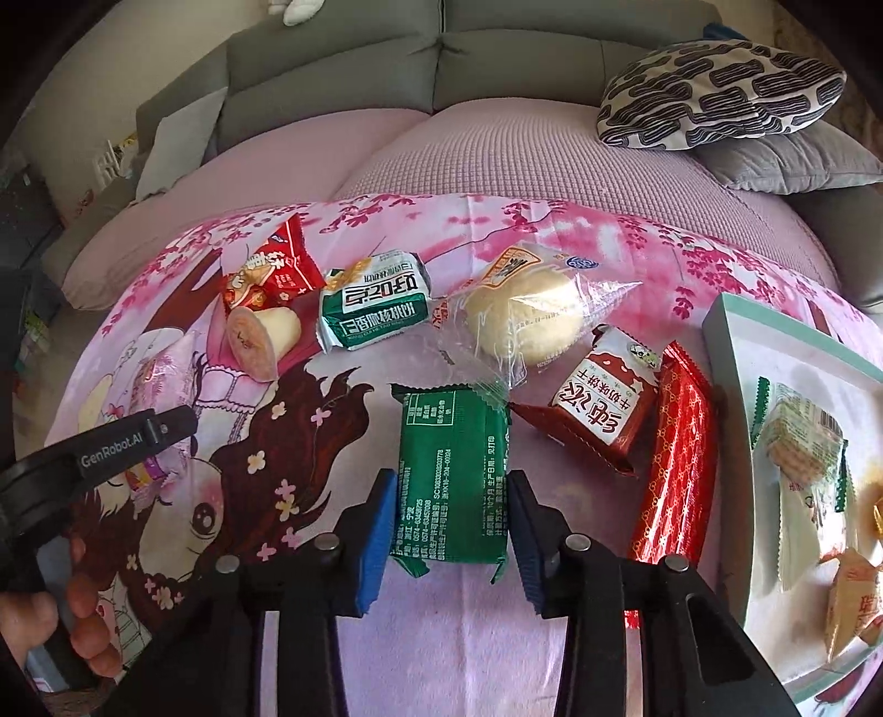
Q: Determine whether the pale green snack packet seen at (369,302) is wider than 1 in.
A: Yes.
Q: The dark green foil snack packet seen at (455,439) — depth?
A: 5 in.
